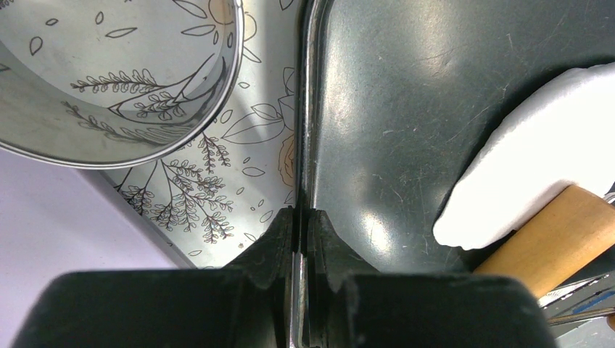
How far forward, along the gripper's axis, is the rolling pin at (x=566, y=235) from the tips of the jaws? approximately 1.7 cm
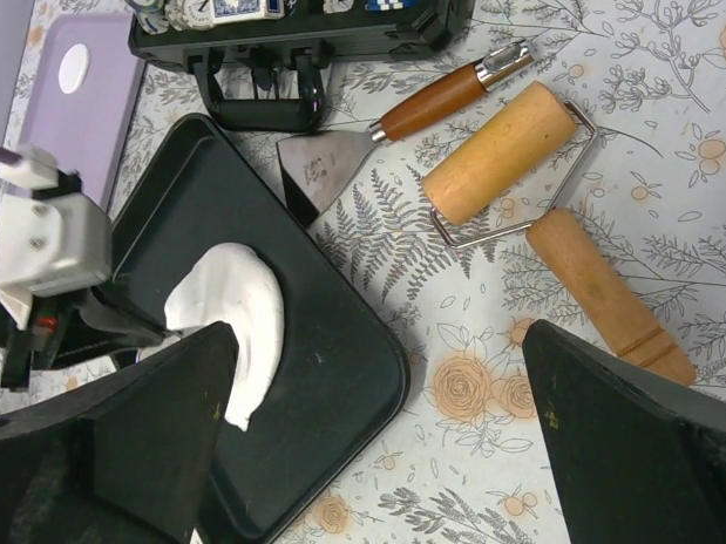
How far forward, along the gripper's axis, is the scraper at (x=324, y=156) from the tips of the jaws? approximately 25.0 cm
